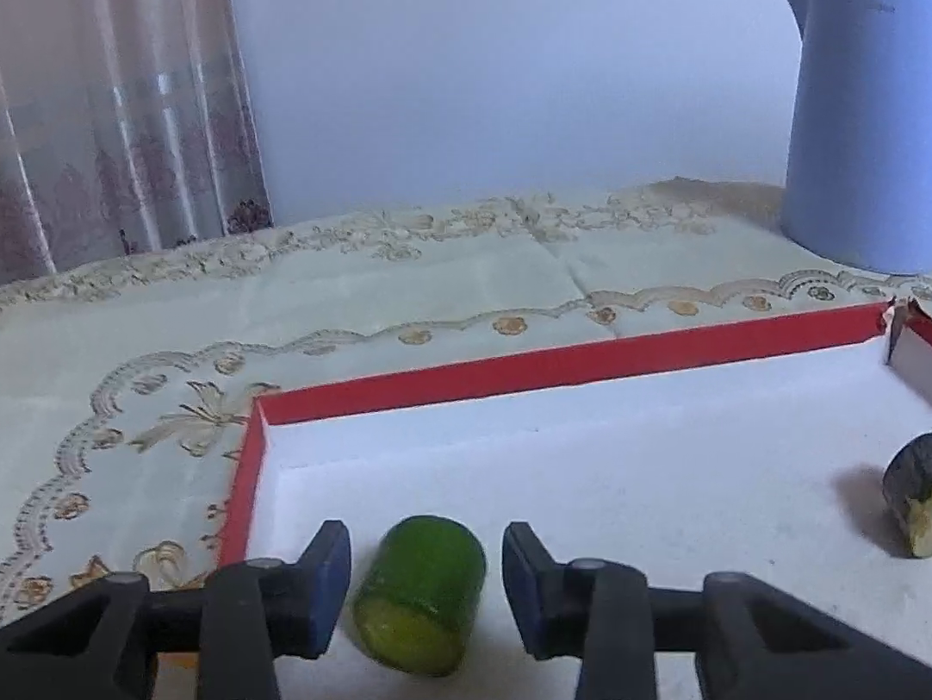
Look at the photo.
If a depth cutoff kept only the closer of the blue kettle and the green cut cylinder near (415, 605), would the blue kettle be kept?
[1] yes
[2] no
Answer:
2
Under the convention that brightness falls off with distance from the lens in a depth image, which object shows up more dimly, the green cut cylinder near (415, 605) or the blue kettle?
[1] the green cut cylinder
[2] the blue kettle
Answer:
2
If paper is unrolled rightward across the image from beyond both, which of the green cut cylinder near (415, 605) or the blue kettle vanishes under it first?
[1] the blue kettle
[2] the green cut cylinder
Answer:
2
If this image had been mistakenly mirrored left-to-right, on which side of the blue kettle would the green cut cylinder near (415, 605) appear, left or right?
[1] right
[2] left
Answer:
1
